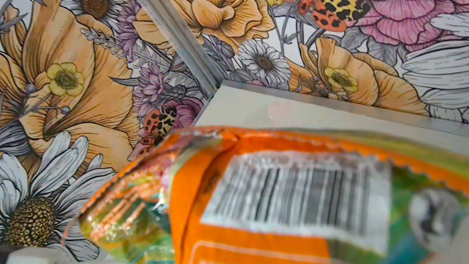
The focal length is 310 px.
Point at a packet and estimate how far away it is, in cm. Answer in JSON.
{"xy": [256, 187], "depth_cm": 6.9}
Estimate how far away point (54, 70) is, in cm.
54.3
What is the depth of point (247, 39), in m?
0.612
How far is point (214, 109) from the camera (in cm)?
72.1
